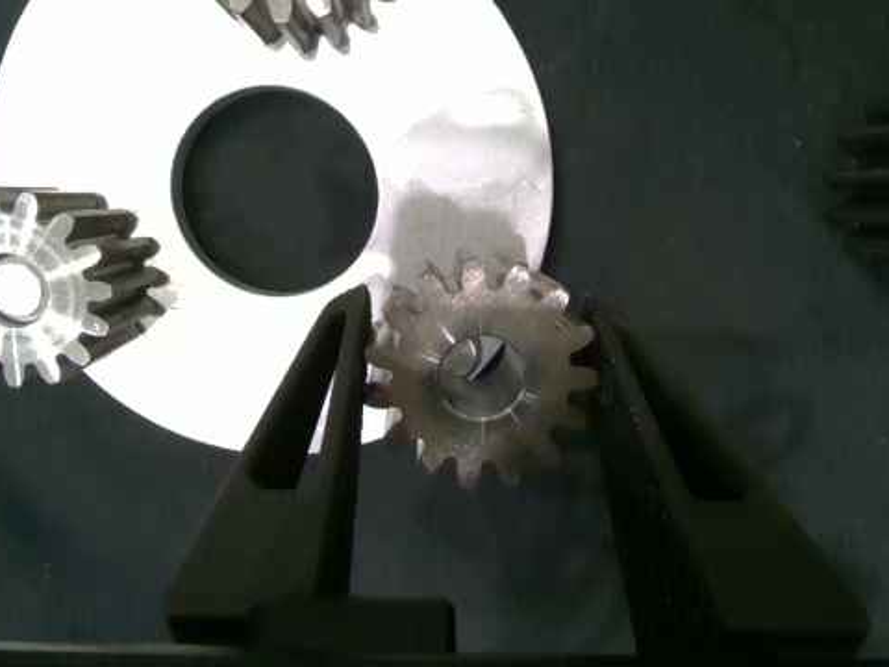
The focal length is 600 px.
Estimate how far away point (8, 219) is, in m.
0.122
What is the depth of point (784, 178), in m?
0.159
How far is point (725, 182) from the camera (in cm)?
15.9
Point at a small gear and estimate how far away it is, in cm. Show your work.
Pixel: (37, 276)
Edges: (29, 368), (39, 191)
Apparent size = sqrt((39 - 29)^2 + (368 - 191)^2) = 177 px
Physical size ≈ 3.8 cm
Distance = focal length * physical size / apparent size = 600 * 3.8 / 177 = 12.9 cm
